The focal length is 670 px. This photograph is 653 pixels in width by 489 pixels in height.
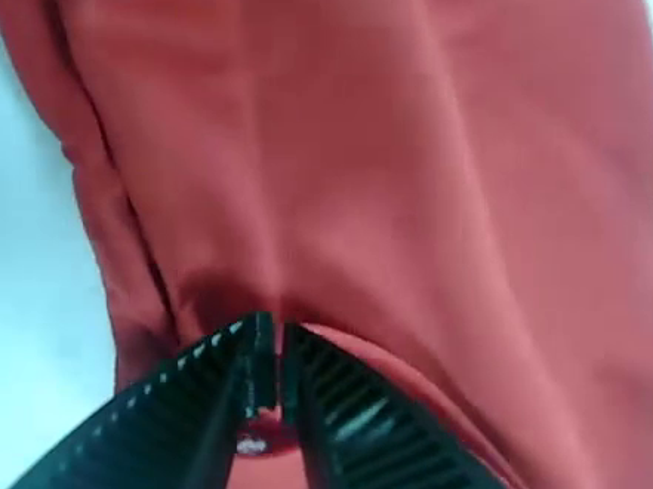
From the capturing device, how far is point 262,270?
5.60 inches

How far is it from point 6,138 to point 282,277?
0.06 m

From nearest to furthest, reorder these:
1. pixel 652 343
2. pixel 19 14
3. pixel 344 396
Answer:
pixel 344 396
pixel 19 14
pixel 652 343

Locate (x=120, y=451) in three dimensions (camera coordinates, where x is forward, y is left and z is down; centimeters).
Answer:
(9.2, 2.8, 2.8)

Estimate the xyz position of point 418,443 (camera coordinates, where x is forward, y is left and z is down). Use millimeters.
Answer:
(95, -13, 28)

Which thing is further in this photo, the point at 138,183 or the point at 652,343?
the point at 652,343

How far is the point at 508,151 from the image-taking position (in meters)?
0.16

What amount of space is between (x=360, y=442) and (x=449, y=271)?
63 mm

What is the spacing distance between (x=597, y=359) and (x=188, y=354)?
0.340 ft

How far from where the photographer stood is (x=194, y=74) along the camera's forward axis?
13.4 centimetres

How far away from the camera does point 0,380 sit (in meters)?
0.14

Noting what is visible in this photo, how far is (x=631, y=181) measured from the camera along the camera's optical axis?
161mm

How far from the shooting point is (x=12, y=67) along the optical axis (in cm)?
13.1

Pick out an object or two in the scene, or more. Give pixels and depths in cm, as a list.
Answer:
- red shirt (385,137): 14.4 cm

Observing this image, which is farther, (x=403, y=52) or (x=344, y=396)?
(x=403, y=52)

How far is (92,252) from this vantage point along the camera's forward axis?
140 millimetres

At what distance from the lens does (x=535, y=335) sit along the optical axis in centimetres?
16.2

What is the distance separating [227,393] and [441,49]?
0.286 feet
